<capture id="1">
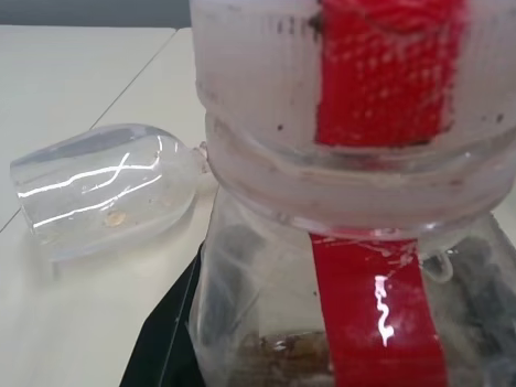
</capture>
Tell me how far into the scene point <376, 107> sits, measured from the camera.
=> Maybe 7 cm.
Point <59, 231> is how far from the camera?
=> It's roughly 23 cm from the lens.
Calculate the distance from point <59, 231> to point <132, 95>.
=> About 23 cm, straight-line.
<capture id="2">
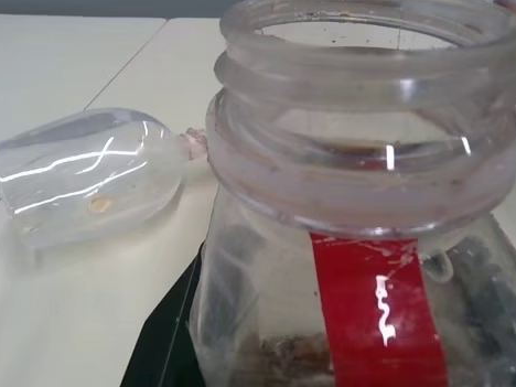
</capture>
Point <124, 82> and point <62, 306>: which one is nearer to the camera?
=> Point <62, 306> is the nearer one.
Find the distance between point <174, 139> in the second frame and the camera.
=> About 25 cm from the camera.
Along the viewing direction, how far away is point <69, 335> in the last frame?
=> It's 21 cm away.
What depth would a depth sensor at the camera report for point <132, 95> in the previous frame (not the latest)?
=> About 43 cm.
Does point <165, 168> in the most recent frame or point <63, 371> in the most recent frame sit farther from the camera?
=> Point <165, 168> in the most recent frame, I'd say.
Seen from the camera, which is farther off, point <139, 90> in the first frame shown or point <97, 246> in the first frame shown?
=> Point <139, 90> in the first frame shown, it's more distant.
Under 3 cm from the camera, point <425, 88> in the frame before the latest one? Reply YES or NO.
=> NO
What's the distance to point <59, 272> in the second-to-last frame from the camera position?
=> Approximately 26 cm.
